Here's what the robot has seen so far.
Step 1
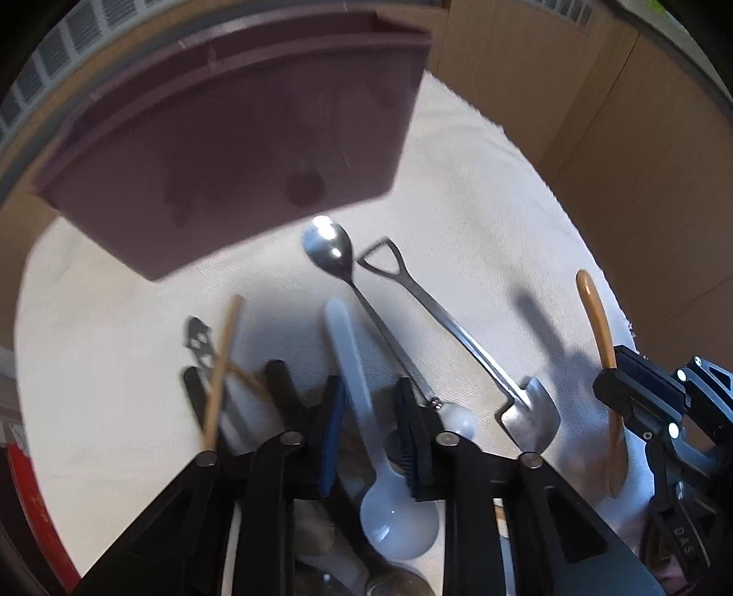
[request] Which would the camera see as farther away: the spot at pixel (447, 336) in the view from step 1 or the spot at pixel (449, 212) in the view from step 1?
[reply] The spot at pixel (449, 212) in the view from step 1
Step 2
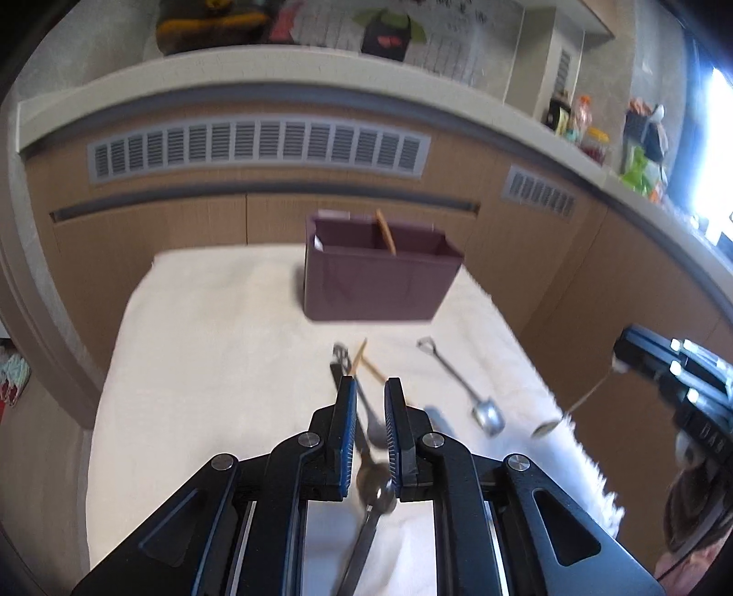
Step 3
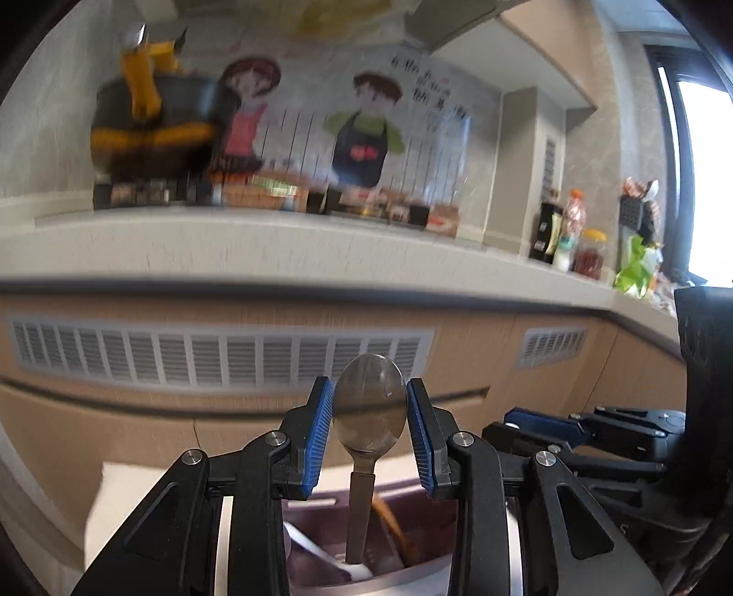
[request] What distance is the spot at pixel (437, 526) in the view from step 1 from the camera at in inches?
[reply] 4.0 inches
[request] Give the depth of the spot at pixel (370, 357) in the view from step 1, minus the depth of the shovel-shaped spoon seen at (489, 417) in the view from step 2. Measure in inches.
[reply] -5.7 inches
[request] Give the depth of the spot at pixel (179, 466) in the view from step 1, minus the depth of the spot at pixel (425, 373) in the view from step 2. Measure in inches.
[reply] -8.1 inches
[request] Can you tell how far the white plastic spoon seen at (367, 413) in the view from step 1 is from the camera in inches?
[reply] 4.7 inches
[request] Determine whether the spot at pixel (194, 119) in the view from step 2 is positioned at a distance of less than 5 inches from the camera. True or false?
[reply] False
